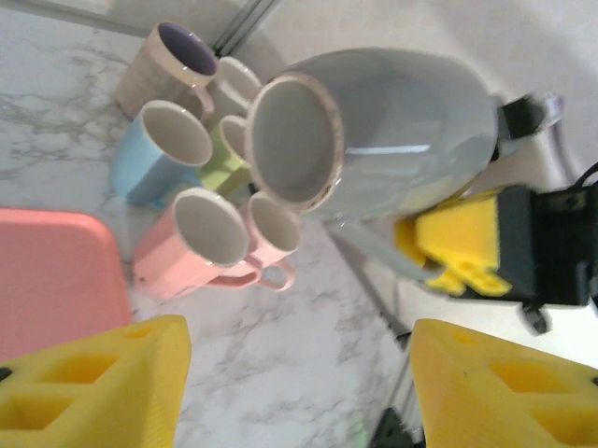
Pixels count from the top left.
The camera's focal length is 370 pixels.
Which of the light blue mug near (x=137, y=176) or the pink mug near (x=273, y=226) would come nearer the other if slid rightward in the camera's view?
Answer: the light blue mug
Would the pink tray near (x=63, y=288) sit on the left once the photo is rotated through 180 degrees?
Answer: no
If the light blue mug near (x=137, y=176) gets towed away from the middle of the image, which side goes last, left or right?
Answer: right
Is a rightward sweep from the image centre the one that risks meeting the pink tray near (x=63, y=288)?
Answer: no
